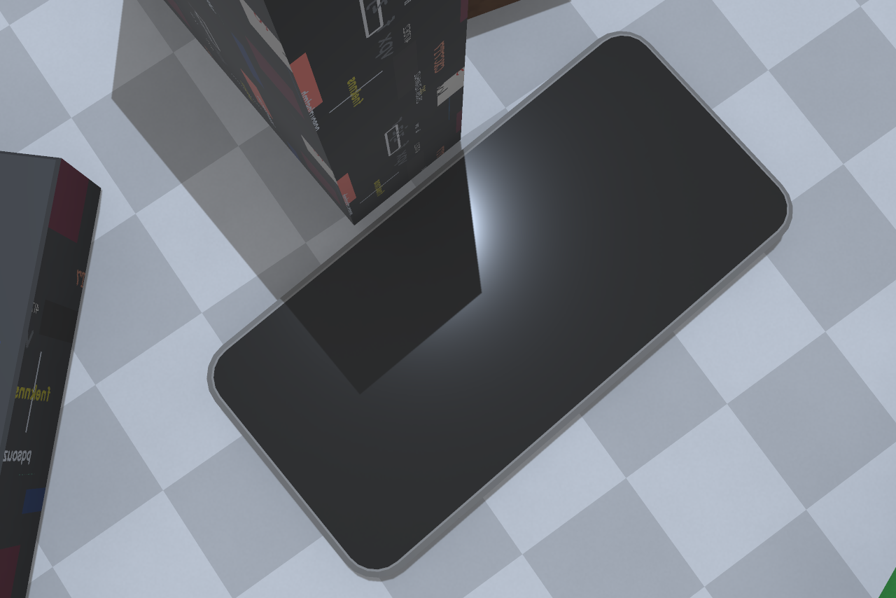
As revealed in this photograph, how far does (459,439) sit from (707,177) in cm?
8.9

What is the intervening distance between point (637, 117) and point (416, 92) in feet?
0.23

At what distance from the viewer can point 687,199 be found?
227 mm

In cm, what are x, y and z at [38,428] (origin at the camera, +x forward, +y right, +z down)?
(21.5, -9.6, 3.0)

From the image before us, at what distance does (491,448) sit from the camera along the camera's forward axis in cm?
21.7

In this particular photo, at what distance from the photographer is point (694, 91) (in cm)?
23.3

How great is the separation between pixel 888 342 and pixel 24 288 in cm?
20.6

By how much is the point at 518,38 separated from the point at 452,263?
0.214 feet

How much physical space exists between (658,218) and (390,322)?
70 mm

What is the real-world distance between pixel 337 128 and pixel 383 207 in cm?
6.5

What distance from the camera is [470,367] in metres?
0.22

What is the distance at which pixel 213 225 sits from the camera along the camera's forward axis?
0.23 meters

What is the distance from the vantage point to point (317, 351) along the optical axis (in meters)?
0.22

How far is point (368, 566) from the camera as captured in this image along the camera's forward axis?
0.697 feet

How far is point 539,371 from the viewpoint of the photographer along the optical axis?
220 mm

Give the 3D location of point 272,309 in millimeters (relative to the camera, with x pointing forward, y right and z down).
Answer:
(222, -42, 2)

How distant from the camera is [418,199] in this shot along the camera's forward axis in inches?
8.91

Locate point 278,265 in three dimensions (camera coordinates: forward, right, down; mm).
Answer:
(232, -43, -8)
